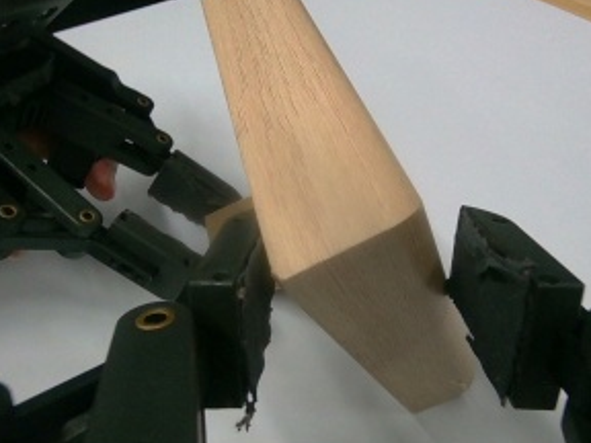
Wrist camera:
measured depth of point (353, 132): 9.5 cm
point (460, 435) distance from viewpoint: 16.0 cm
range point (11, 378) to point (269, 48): 17.3 cm
